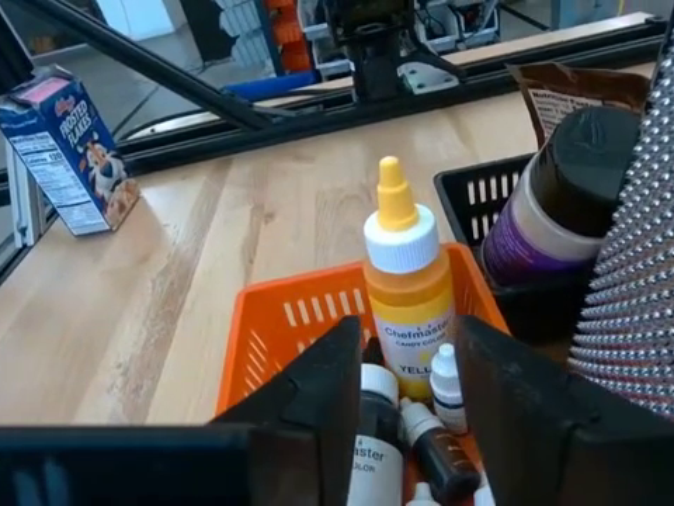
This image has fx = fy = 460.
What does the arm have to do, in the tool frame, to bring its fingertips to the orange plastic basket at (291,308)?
4.6 cm left, 4.8 cm down, 10.7 cm forward
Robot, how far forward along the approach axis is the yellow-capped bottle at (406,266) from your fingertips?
5.9 cm
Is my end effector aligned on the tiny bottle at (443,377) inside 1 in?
No
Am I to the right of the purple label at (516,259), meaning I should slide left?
No
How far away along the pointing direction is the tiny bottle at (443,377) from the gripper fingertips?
5.7 cm
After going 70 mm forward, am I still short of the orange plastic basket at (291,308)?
Yes
